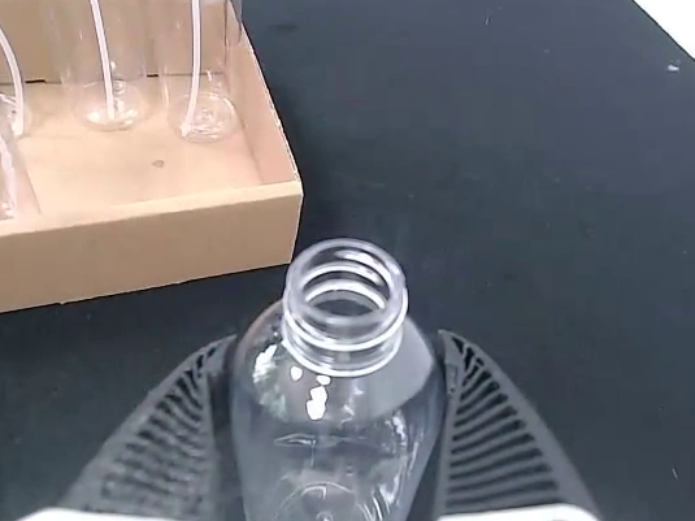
Could you figure out which of the point at (x=277, y=24) and the point at (x=613, y=273) is farther away?
The point at (x=277, y=24).

From where this photo was taken, how far away is the point at (x=655, y=331)? No need to be exact.
0.28m.

Quick one: how much further out is the point at (x=278, y=68) than the point at (x=199, y=268)? No need to be exact.
0.08m.

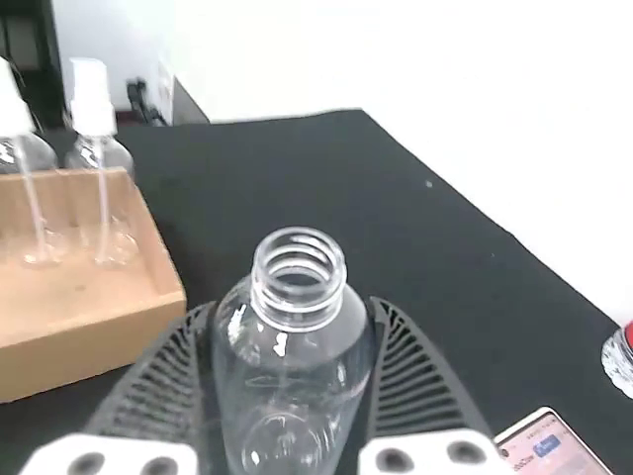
Could you figure out which of the point at (x=379, y=99) and the point at (x=569, y=164) is farther away?
The point at (x=379, y=99).

From where this photo was taken, how far away is the point at (x=187, y=163)? No need to be exact.
0.45m.

Quick one: how much further out is the point at (x=564, y=257) than the point at (x=82, y=232)? No need to be exact.
0.13m.

